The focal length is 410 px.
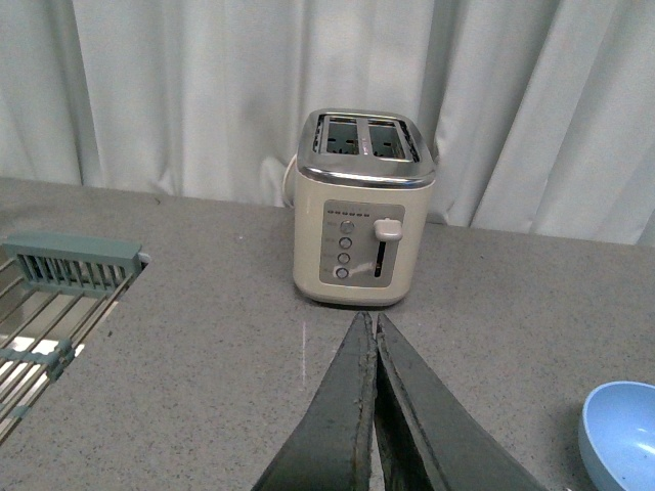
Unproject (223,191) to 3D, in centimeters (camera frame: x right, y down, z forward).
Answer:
(-18.7, -10.8, 73.9)

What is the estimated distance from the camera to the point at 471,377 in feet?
1.432

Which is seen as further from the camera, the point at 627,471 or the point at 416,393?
the point at 627,471

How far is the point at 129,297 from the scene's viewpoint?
0.514 m

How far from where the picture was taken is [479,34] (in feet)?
1.732

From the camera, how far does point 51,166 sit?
0.748 metres

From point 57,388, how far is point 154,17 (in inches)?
20.61

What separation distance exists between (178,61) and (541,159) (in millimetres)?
579

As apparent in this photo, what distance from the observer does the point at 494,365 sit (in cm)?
45.3

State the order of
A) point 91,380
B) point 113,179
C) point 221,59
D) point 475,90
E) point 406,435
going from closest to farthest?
point 406,435, point 91,380, point 475,90, point 221,59, point 113,179

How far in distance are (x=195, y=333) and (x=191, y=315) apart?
1.27 inches

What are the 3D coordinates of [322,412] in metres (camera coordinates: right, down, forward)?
(-0.001, 0.026, 0.067)

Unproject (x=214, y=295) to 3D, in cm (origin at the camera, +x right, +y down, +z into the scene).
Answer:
(-14.4, 5.6, 52.4)

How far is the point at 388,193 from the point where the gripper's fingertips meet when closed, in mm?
321

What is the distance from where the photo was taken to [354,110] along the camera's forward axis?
0.603m

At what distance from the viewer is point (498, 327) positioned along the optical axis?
0.506 m

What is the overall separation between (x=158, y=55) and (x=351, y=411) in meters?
0.706

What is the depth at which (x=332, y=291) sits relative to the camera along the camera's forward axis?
1.597 ft

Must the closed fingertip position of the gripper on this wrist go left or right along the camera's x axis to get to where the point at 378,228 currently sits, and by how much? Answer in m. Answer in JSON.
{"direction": "right", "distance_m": 0.042}

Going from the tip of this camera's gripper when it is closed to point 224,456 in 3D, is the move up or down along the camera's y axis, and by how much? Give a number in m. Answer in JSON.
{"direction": "down", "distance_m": 0.157}

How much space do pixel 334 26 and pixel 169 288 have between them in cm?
42.7

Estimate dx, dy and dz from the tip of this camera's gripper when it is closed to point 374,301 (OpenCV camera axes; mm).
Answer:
(47, 42, 392)

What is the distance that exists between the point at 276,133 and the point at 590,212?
1.759 feet

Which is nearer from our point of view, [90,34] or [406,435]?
[406,435]

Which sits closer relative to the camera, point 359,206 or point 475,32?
point 359,206

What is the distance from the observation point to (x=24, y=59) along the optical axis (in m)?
0.637

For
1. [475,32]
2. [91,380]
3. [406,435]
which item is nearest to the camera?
[406,435]
